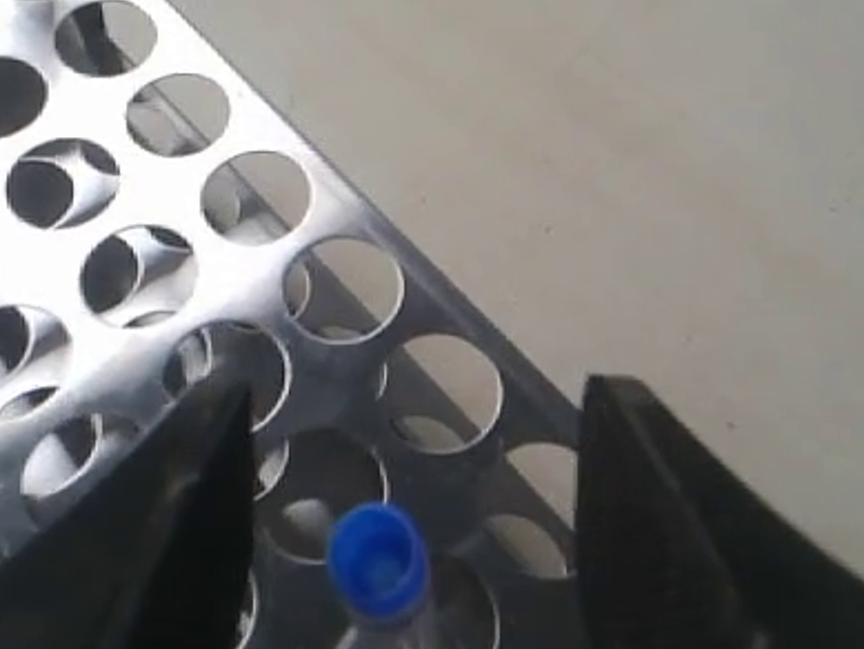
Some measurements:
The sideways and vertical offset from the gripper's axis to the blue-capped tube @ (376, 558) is 0.2 inches left and 0.8 inches down.
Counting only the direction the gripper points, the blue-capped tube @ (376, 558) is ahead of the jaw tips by 0.3 inches.
